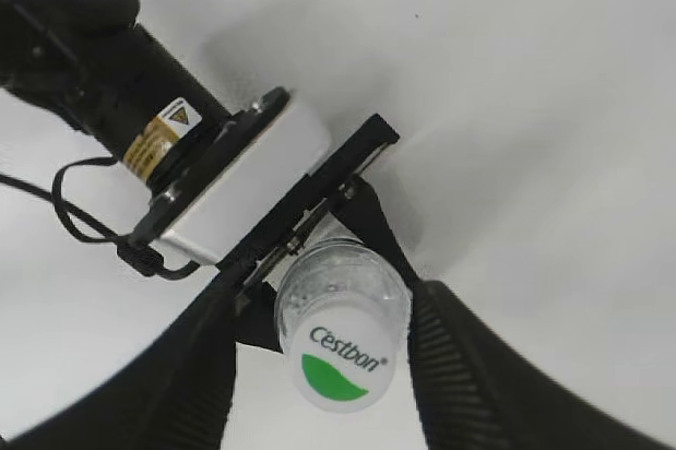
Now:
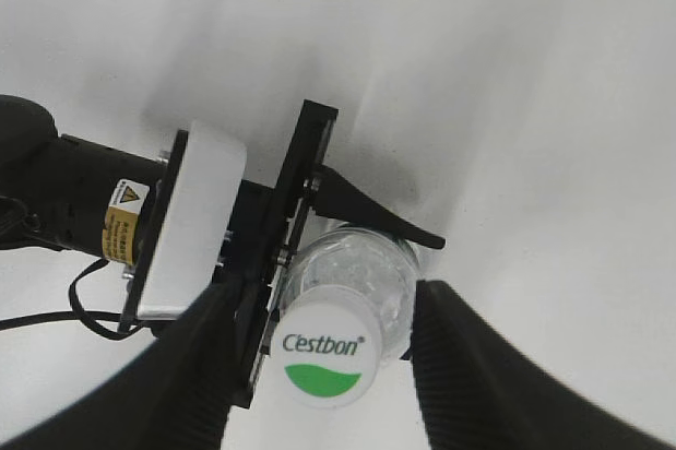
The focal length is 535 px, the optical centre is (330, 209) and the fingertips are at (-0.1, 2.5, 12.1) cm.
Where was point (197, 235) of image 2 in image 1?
[252, 193]
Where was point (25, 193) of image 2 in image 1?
[83, 63]
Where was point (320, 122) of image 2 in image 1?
[377, 140]
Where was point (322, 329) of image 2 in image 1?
[351, 336]
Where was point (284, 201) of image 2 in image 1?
[314, 194]
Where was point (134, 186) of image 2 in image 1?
[189, 110]
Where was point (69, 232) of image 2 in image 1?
[103, 119]
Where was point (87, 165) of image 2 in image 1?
[152, 66]
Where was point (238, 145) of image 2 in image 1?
[327, 133]
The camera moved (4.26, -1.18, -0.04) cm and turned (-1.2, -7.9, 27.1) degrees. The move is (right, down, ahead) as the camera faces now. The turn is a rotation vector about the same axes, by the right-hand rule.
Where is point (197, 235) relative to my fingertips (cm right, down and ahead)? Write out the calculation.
In image 1: (252, 193)
Lens distortion: small
With the camera's turn undone = (252, 193) rotated by (1.2, 7.9, -27.1) degrees = (322, 202)
Parallax in x = 322 − 197 = 125 px
Pixels from centre = 322 − 330 = -8 px
Depth = (focal length × move right − pixels from centre × move ahead) ÷ parallax = (535 × 4.26 − (-8) × (-0.04)) ÷ 125 = (2279.1 − 0.32) ÷ 125 = 2278.78 ÷ 125 = 18.2 cm
Right of the camera = (x − centre x) × depth ÷ focal length = (197 − 330) × 18.2 ÷ 535 = -4.5 cm
Down from the camera = (y − centre y) × depth ÷ focal length = (235 − 209) × 18.2 ÷ 535 = 0.9 cm
Offset = (right, down, depth) − fingertips = (-4.5, 0.9, 18.2) − (-0.1, 2.5, 12.1) = (-4.4, -1.6, 6.1) cm
Would closing now pinch that exact spot? no
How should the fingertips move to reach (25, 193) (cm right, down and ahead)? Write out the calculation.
In image 1: (83, 63)
Lens distortion: small
With the camera's turn undone = (83, 63) rotated by (1.2, 7.9, -27.1) degrees = (126, 165)
Parallax in x = 126 − 25 = 101 px
Pixels from centre = 126 − 330 = -204 px
Depth = (focal length × move right − pixels from centre × move ahead) ÷ parallax = (535 × 4.26 − (-204) × (-0.04)) ÷ 101 = (2279.1 − 8.16) ÷ 101 = 2270.94 ÷ 101 = 22.5 cm
Right of the camera = (x − centre x) × depth ÷ focal length = (25 − 330) × 22.5 ÷ 535 = -12.8 cm
Down from the camera = (y − centre y) × depth ÷ focal length = (193 − 209) × 22.5 ÷ 535 = -0.7 cm
Offset = (right, down, depth) − fingertips = (-12.8, -0.7, 22.5) − (-0.1, 2.5, 12.1) = (-12.7, -3.2, 10.4) cm
Would closing now pinch that exact spot? no
